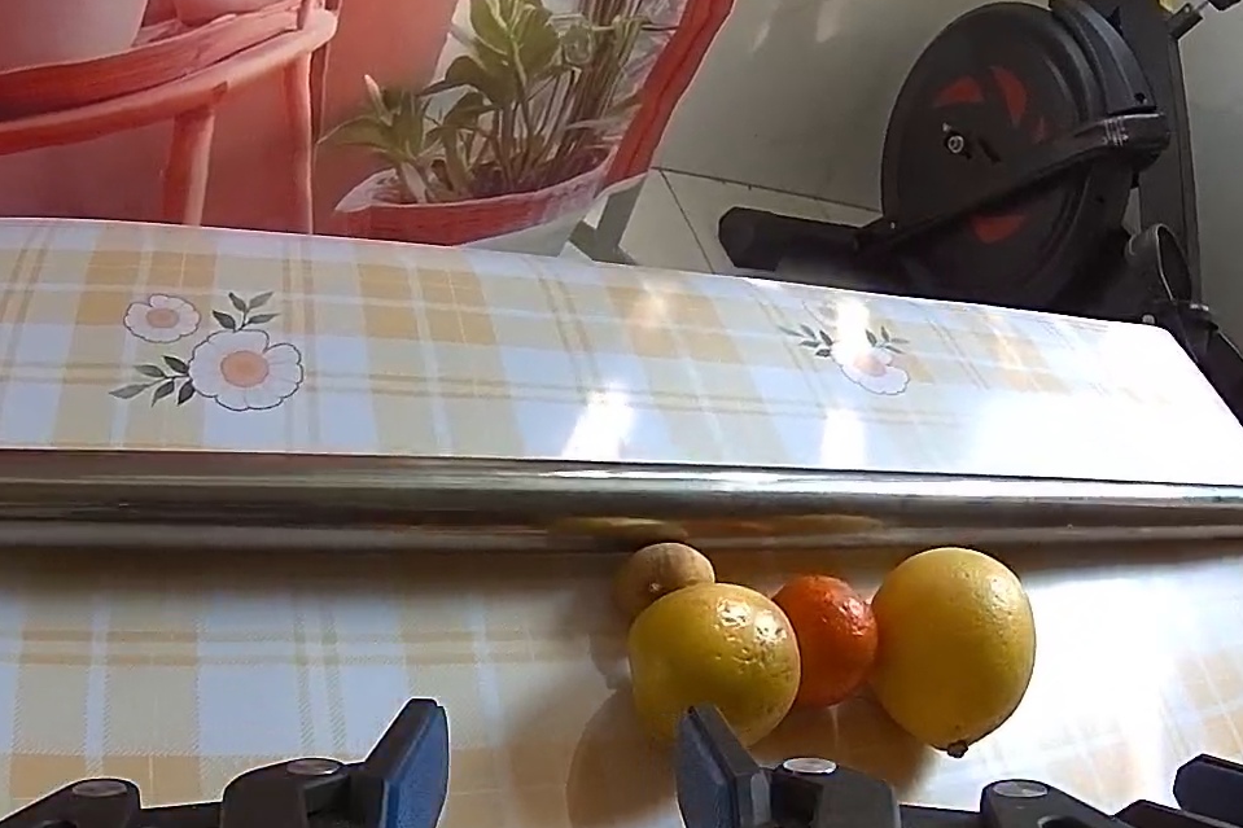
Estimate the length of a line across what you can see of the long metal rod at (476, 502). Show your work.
True span ≈ 2.5 cm
Endpoints: (475, 548), (477, 458)
Span in pixels = √((477 − 475)² + (548 − 458)²) = 90 px
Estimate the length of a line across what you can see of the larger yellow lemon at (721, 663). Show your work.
True span ≈ 4.4 cm
Endpoints: (630, 663), (799, 663)
Span in pixels = 799 − 630 = 169 px
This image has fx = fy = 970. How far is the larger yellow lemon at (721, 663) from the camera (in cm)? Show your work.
Distance from the camera = focal length × true span ÷ span in pixels = 970 × 4.4 ÷ 169 = 25.3 cm
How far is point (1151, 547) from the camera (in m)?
0.39
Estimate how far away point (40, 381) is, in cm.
28.2
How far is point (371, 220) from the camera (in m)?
0.78
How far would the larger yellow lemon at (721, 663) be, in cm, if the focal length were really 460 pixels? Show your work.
Distance from the camera = focal length × true span ÷ span in pixels = 460 × 4.4 ÷ 169 = 12.0 cm
